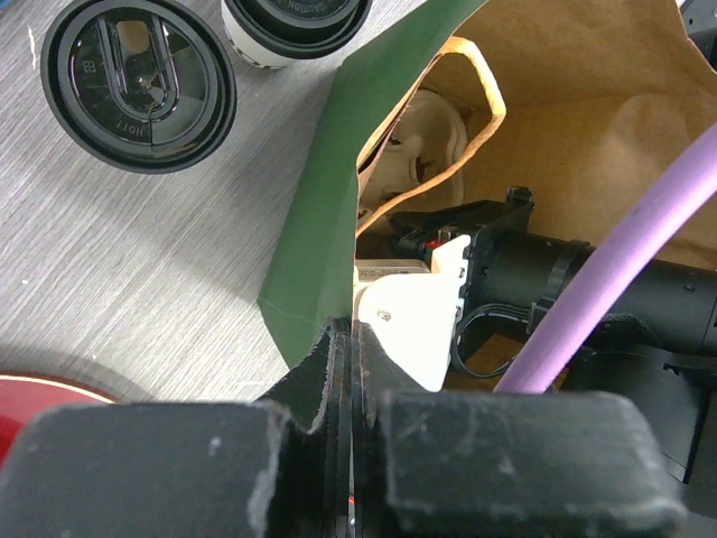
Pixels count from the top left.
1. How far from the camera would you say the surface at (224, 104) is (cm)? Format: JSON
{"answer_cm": 23.4}
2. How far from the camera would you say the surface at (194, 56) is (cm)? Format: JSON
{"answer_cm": 21.5}
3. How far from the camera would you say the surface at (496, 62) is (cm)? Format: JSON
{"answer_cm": 25.9}
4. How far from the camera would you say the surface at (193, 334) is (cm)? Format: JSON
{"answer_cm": 36.4}
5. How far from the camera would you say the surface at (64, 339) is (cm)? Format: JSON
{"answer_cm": 33.0}
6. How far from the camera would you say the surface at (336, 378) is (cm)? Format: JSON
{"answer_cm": 9.1}
